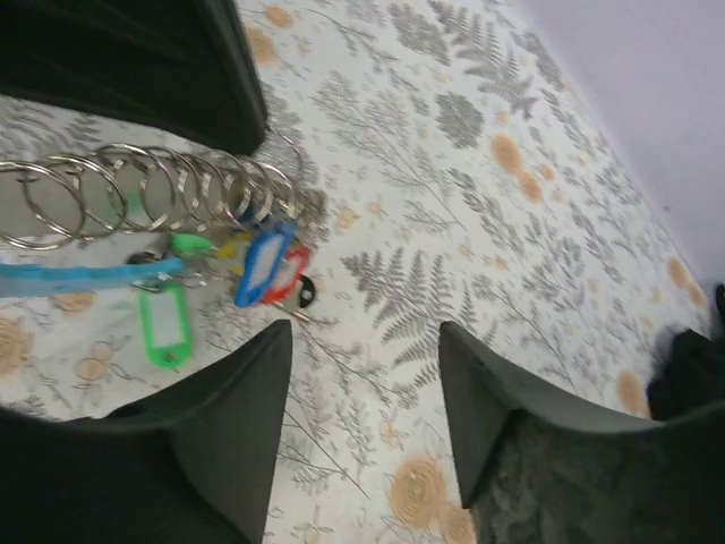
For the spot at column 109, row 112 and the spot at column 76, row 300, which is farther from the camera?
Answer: spot at column 76, row 300
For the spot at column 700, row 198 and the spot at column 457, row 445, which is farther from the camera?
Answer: spot at column 700, row 198
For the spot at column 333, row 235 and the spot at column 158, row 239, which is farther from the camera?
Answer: spot at column 333, row 235
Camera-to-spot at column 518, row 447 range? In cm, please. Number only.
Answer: 7.3
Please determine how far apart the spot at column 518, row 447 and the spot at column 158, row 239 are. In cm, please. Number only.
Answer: 22.9
